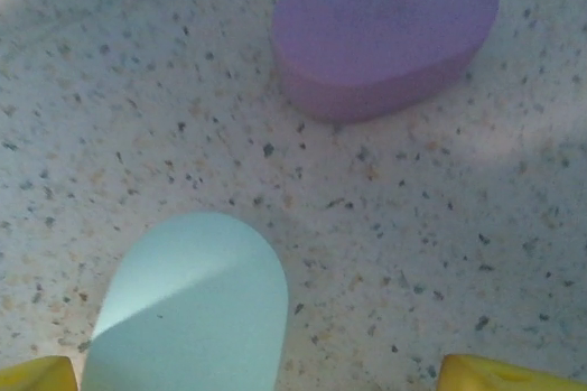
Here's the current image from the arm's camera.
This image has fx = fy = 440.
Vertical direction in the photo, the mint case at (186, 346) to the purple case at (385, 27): up.
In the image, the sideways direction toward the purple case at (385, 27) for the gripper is right.
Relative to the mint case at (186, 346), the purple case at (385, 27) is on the right in the image.
